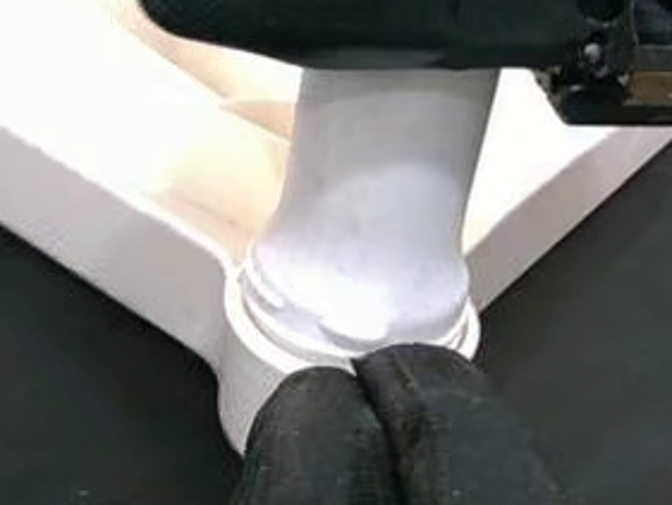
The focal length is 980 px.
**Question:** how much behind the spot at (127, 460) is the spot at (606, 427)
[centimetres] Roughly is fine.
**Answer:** 4 cm

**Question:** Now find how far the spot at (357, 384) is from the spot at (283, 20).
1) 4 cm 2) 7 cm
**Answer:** 2) 7 cm

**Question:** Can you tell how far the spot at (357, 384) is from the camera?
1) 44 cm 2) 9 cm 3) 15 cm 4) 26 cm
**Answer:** 2) 9 cm

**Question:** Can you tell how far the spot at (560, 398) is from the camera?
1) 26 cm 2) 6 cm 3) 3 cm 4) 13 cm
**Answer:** 1) 26 cm

